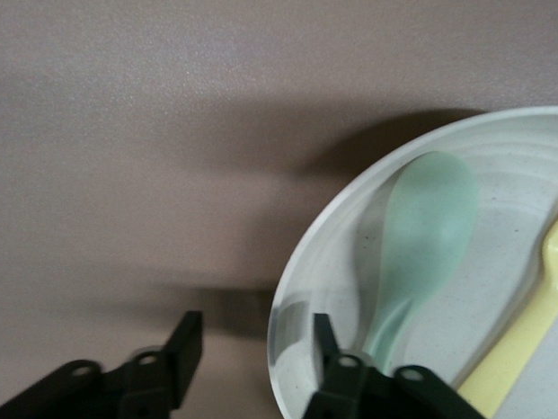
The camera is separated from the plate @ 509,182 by 15 centimeters.
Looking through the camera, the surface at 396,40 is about 14 centimeters away.
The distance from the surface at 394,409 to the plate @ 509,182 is 11 centimeters.
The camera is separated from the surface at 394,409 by 10 centimeters.
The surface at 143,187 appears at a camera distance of 15 centimeters.
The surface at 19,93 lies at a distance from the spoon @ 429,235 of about 18 centimeters.
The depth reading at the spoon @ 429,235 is 15 centimeters.
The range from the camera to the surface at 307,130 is 15 centimeters.
